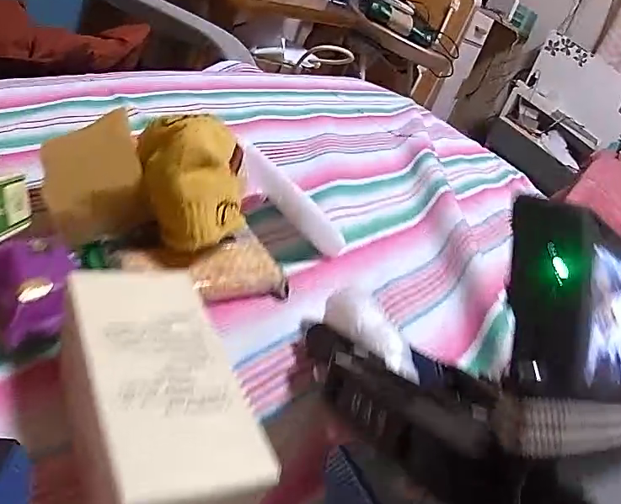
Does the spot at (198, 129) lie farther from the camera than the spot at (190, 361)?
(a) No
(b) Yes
b
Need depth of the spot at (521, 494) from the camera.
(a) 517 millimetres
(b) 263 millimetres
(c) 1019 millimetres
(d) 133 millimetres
d
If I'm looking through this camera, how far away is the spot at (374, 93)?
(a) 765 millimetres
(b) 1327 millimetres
a
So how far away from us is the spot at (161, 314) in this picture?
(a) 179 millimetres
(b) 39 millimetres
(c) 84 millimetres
a
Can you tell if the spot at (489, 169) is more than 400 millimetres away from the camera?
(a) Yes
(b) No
a
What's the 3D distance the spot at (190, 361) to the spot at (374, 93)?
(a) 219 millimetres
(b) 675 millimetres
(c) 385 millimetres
b
